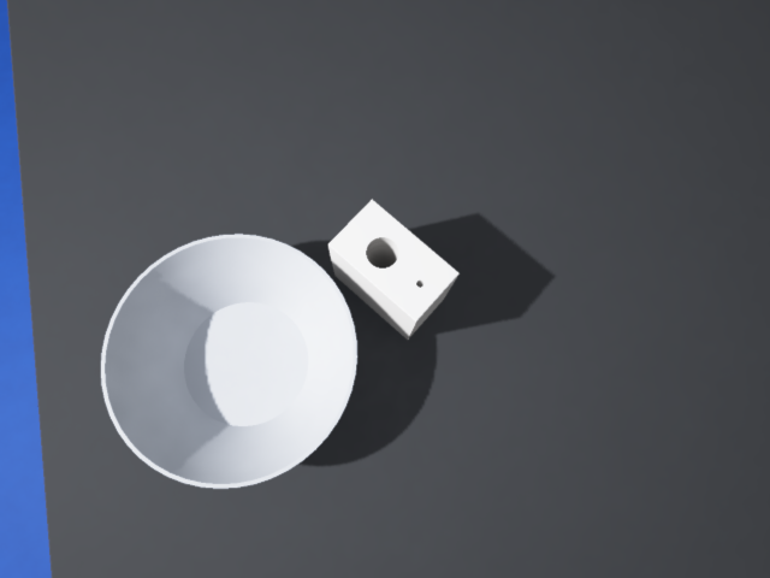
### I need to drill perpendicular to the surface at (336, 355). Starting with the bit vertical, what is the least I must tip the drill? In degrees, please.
55 deg.

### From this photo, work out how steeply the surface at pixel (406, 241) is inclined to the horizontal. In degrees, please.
0 deg.

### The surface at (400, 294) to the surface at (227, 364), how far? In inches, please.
5.7 in.

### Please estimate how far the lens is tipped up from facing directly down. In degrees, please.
14 deg.

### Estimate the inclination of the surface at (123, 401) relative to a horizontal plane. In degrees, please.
58 deg.

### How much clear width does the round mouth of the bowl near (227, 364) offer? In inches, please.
6.2 in.

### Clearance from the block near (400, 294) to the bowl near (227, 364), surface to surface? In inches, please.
0.4 in.

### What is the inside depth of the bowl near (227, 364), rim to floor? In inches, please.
1.9 in.

